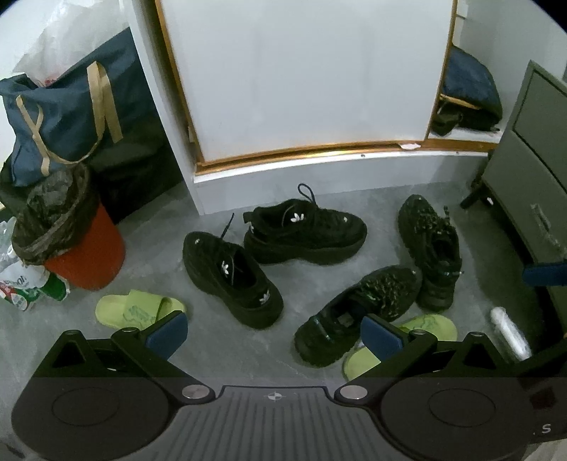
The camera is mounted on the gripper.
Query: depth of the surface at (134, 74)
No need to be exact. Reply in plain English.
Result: The surface at (134, 74) lies at roughly 447 mm from the camera.
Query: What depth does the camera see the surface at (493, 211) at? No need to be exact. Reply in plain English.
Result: The camera sees the surface at (493, 211) at a depth of 611 mm.
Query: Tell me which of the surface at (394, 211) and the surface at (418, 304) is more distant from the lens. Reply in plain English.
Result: Given the surface at (394, 211) and the surface at (418, 304), the farther one from the lens is the surface at (394, 211).
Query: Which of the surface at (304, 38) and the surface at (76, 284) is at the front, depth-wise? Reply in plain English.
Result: Comparing the surface at (304, 38) and the surface at (76, 284), the smaller distance from the camera belongs to the surface at (304, 38).
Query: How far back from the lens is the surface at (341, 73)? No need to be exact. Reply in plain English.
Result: From where the picture was taken, the surface at (341, 73) is about 420 mm away.
